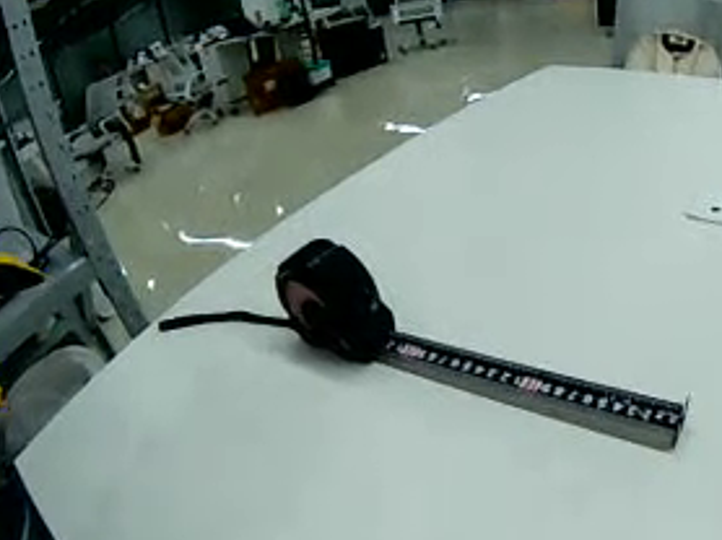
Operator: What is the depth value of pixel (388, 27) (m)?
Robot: approximately 5.607 m
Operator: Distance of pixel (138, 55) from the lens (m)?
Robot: approximately 5.381 m
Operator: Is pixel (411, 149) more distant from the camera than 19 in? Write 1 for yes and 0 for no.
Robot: 1
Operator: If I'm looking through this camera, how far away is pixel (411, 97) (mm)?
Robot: approximately 4047 mm
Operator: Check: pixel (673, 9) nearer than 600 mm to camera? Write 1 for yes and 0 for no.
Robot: 0
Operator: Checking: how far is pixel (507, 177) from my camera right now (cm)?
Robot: approximately 63.5 cm
